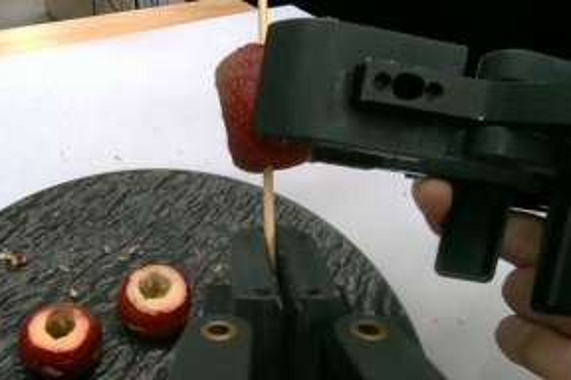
- width of the cored red fruit seen at x=155, y=293 in scene (cm): 3.0
